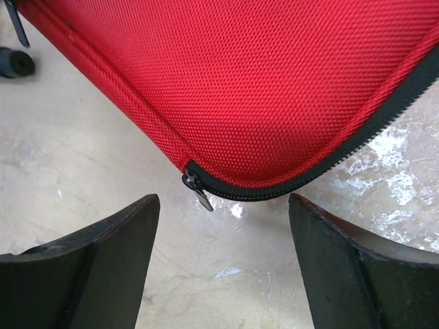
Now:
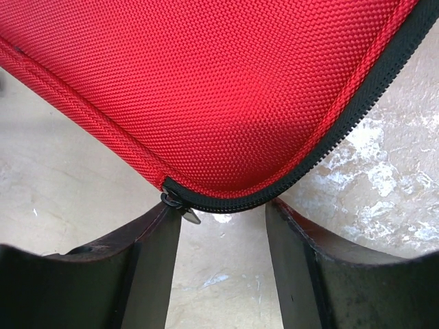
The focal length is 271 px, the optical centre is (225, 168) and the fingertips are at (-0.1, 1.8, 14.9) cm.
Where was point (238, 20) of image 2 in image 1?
[279, 20]
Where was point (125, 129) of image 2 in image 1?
[158, 111]
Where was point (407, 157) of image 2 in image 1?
[430, 169]
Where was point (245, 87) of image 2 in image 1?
[275, 86]
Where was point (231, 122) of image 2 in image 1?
[259, 116]
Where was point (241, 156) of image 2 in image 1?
[263, 149]
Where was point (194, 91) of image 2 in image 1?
[228, 83]
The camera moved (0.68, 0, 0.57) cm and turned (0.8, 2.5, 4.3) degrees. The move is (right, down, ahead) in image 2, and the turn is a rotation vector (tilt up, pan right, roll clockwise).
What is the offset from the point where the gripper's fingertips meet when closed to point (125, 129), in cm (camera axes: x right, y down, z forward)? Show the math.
Match in image 1: (158, 111)
Lens distortion: small
With the camera's turn undone = (158, 111) rotated by (-0.8, -2.5, -4.3) degrees = (142, 120)
Shift in x = 142 − 125 = 17 px
Pixels from centre = 142 − 225 = -83 px
Depth = (focal length × move right − pixels from centre × move ahead) ÷ shift = (271 × 0.68 − (-83) × 0.57) ÷ 17 = (184.28 − (-47.31)) ÷ 17 = 231.59 ÷ 17 = 13.6 cm
Right of the camera = (x − centre x) × depth ÷ focal length = (125 − 225) × 13.6 ÷ 271 = -5.0 cm
Down from the camera = (y − centre y) × depth ÷ focal length = (129 − 168) × 13.6 ÷ 271 = -2.0 cm
Offset = (right, down, depth) − fingertips = (-5.0, -2.0, 13.6) − (-0.1, 1.8, 14.9) = (-4.9, -3.8, -1.3) cm
Between the fingers? no
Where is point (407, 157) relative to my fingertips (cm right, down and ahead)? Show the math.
Match in image 1: (430, 169)
Lens distortion: small
With the camera's turn undone = (430, 169) rotated by (-0.8, -2.5, -4.3) degrees = (412, 158)
Shift in x = 412 − 407 = 5 px, too small to triangulate
Depth by eye ≈ 16.9 cm
Right of the camera ≈ 11.6 cm
Down from the camera ≈ -0.7 cm
Offset = (right, down, depth) − fingertips = (11.6, -0.7, 16.9) − (-0.1, 1.8, 14.9) = (11.7, -2.5, 2.0) cm
Between the fingers? no
